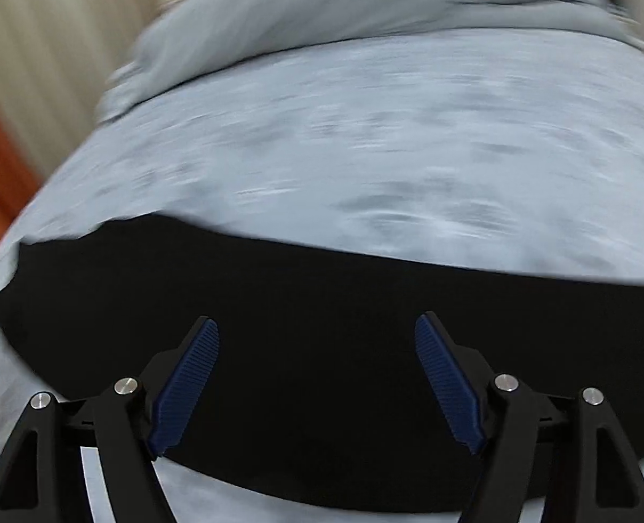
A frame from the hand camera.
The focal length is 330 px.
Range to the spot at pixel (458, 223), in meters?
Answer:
around 0.25 meters
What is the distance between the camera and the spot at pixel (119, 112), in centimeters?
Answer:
around 76 centimeters
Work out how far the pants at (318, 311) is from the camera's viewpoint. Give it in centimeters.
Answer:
around 22 centimeters
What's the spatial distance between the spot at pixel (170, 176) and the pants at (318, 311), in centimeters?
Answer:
around 33 centimeters
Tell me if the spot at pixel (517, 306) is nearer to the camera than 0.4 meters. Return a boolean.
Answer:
true
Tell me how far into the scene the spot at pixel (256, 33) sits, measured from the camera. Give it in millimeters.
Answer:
around 656 millimeters
